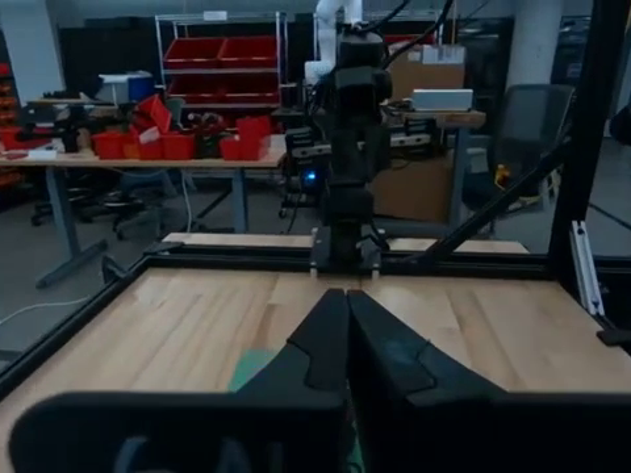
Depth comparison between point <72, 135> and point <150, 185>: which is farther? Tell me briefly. I think point <150, 185>.
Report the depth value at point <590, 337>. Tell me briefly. 0.57 m or so.
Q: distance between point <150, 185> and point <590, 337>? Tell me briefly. I'd say 3.54 m.
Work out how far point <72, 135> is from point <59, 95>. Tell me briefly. Close to 2.76 m.
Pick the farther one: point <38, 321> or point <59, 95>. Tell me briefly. The more distant is point <59, 95>.
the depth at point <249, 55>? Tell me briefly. About 4.66 m.
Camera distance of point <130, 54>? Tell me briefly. Close to 4.93 m.
